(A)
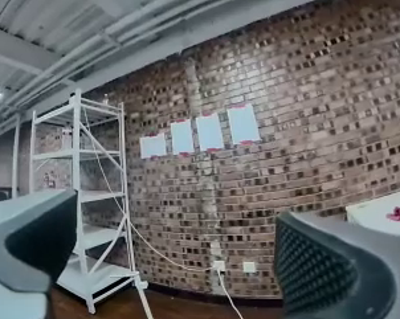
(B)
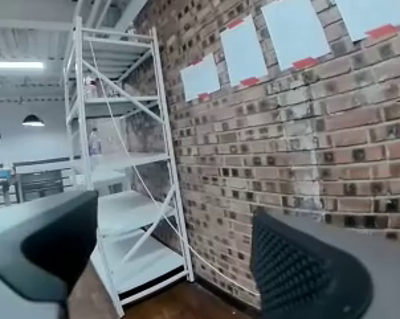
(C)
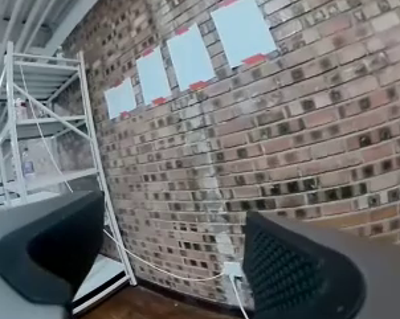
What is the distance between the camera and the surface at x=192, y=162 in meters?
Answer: Around 1.05 m.
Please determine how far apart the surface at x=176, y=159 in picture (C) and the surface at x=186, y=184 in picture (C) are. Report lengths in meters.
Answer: Around 0.14 m.
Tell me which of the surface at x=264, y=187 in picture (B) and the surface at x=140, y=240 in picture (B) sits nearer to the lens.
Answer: The surface at x=264, y=187 in picture (B).
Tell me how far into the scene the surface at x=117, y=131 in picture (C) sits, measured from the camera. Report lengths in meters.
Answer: Around 1.30 m.
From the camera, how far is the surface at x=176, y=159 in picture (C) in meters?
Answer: Around 1.09 m.
